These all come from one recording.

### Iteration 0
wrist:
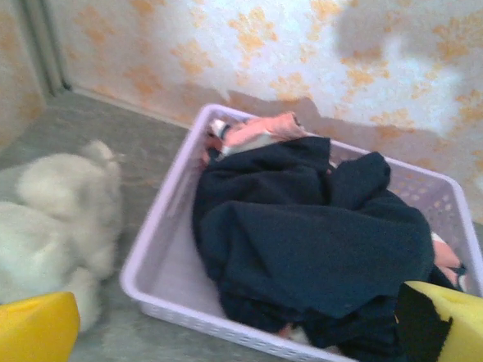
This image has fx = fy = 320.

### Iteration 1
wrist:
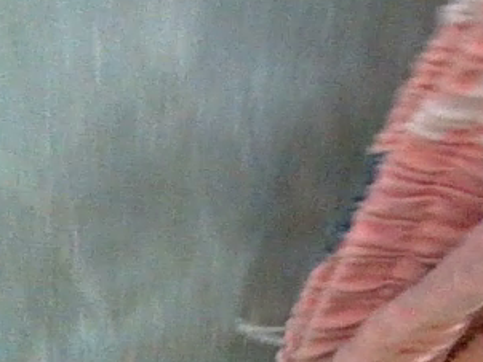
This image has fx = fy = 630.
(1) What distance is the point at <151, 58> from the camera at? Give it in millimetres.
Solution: 88 mm.
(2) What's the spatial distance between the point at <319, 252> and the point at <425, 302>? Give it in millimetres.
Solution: 28 mm.
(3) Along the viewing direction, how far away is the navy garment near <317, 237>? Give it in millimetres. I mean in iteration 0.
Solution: 259 mm.
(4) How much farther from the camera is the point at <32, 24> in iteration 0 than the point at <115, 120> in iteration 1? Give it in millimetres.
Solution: 334 mm.
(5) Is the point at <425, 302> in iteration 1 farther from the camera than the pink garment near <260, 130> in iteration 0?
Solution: No.
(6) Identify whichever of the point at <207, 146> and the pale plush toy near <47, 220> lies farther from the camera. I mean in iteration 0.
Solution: The point at <207, 146>.
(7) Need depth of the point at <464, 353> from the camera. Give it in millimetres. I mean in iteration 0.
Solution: 69 mm.
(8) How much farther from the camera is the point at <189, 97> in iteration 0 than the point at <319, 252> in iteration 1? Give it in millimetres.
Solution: 390 mm.
